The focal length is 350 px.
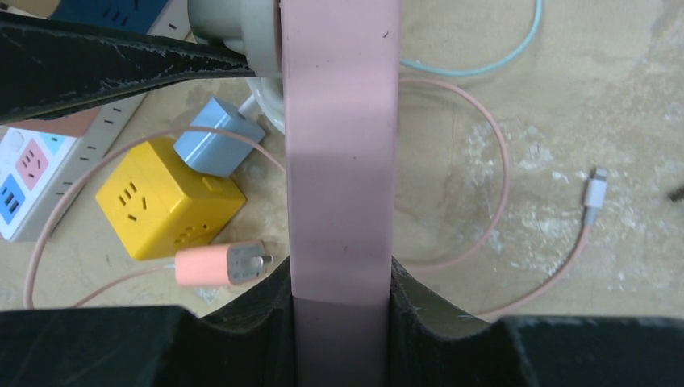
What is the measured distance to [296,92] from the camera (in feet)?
0.266

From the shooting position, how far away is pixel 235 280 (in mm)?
219

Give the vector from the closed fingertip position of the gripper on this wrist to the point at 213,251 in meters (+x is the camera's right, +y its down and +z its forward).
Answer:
(-0.082, 0.007, 0.070)

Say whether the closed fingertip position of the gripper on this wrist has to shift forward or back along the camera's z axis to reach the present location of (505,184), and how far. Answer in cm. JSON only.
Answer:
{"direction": "forward", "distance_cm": 5.0}

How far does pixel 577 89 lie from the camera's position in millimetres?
189

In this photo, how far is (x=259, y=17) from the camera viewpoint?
0.083m

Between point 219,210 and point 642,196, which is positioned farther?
point 219,210

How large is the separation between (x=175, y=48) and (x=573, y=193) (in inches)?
7.77

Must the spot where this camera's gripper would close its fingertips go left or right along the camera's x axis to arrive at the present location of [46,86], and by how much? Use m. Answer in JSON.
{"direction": "left", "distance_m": 0.054}

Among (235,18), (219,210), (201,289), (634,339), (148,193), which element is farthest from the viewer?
(201,289)

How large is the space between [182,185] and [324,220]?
153 mm

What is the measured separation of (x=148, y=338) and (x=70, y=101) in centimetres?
5.8

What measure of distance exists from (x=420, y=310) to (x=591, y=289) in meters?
0.154

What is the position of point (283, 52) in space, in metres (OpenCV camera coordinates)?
(-0.015, -0.033, 0.080)

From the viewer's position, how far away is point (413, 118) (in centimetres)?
22.0

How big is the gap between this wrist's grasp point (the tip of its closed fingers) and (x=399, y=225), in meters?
0.080

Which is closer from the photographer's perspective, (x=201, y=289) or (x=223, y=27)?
(x=223, y=27)

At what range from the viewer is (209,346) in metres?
0.044

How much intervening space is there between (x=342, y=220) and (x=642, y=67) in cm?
19.3

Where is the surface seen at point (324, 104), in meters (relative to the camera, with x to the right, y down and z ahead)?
(-0.006, -0.022, 0.082)

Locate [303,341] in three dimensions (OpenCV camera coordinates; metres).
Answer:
(-0.012, 0.040, 0.097)

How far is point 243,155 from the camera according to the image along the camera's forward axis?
242 mm

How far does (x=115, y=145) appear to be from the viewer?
1.014ft

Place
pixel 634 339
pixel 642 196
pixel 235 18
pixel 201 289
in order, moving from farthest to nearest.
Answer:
1. pixel 201 289
2. pixel 642 196
3. pixel 235 18
4. pixel 634 339

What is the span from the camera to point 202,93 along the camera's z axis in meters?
0.278

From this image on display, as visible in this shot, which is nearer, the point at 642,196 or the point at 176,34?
the point at 642,196

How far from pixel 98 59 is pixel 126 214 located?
179 mm
